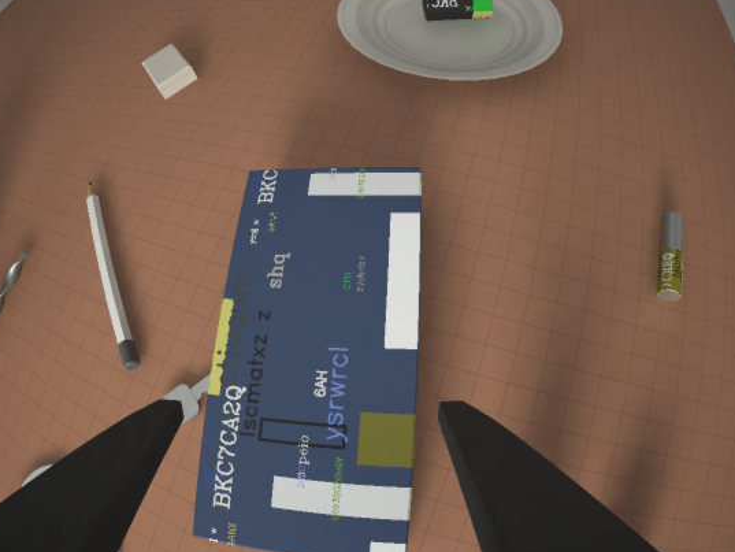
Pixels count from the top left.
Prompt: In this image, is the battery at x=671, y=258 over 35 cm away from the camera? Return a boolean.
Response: False

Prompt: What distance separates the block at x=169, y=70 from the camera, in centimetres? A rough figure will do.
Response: 29 cm.

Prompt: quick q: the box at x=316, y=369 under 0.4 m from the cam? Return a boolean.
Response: True

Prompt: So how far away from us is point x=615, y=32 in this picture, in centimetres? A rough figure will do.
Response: 29 cm.

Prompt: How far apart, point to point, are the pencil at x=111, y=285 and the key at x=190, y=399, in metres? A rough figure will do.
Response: 0.09 m.

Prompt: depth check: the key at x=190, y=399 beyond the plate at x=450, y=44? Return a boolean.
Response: False

